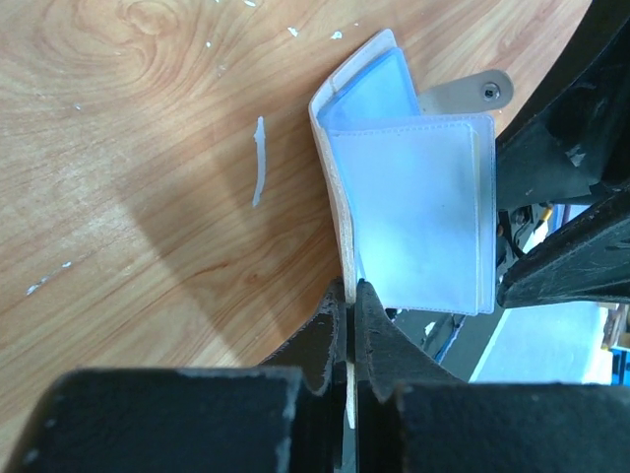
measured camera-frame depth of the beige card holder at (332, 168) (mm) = 143
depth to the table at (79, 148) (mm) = 123
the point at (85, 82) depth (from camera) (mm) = 122
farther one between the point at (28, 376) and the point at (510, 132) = point at (510, 132)
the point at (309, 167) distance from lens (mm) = 184
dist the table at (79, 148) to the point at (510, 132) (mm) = 139
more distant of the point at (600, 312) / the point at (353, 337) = point at (600, 312)
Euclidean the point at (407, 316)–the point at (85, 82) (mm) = 200
